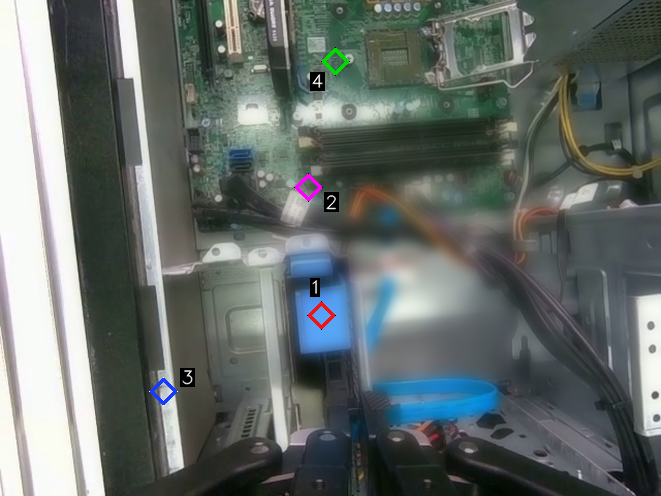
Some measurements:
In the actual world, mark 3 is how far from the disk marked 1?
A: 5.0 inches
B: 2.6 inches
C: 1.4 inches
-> B
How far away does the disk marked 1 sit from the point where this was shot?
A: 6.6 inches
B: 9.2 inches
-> A
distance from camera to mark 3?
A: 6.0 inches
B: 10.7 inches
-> A
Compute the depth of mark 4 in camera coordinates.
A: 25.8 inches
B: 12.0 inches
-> B
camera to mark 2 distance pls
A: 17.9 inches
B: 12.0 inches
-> B
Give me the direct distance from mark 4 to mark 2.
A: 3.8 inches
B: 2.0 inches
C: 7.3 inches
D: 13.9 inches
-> A
